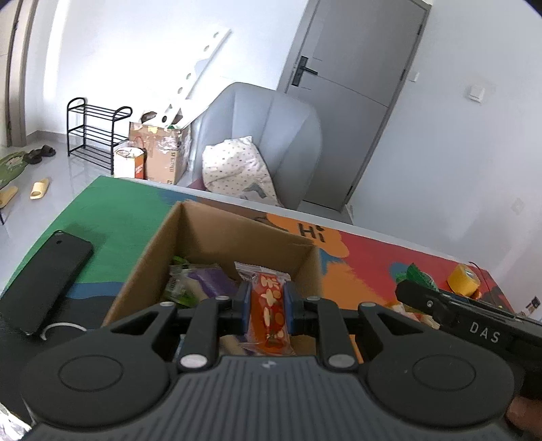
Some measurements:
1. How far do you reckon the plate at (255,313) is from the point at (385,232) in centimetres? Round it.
plate not found
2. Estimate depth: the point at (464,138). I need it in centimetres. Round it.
90 cm
